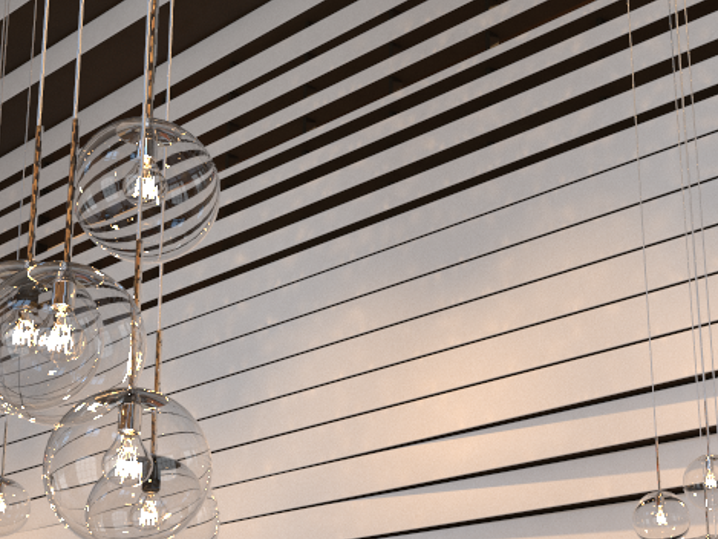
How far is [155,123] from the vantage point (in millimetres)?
1582

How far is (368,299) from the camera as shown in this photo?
236 inches

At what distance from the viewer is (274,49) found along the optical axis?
7.14m

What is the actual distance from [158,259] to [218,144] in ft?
18.7

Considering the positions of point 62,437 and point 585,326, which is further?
point 585,326

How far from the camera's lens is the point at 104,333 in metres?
1.36

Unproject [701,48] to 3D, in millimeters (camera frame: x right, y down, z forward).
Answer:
(1292, -833, 5069)

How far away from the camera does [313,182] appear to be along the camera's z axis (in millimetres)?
6476

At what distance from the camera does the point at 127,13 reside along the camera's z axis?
7.47 m

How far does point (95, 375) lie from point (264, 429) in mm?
4971

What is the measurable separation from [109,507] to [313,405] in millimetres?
4766

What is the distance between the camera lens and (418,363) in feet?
18.6

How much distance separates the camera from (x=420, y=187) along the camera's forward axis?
19.5 ft

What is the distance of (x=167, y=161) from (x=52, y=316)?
28cm

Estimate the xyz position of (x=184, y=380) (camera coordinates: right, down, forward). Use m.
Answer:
(-0.86, 0.56, 6.81)

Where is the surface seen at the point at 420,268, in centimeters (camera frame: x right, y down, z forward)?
(26, 0, 581)

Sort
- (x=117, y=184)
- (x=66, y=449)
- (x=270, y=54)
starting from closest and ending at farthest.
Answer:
1. (x=66, y=449)
2. (x=117, y=184)
3. (x=270, y=54)

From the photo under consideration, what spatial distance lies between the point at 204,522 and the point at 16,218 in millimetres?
7256

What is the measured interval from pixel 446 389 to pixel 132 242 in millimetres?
4041

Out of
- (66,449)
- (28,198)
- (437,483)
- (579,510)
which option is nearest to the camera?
(66,449)

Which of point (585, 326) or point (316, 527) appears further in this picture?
point (316, 527)

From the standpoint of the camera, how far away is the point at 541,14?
5898 millimetres

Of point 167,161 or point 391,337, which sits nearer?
point 167,161
